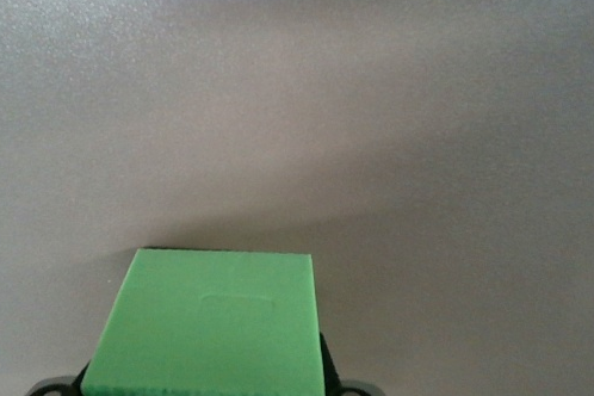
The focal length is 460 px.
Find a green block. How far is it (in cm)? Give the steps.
Pixel: (203, 381)
Opposite edges: (91, 361), (321, 361)
Apparent size = 321 - 91 = 230 px
Actual size: about 5.8 cm
Depth = focal length * actual size / apparent size = 460 * 5.8 / 230 = 11.6 cm
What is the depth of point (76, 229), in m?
0.159
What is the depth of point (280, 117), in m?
0.137
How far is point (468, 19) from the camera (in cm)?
12.2
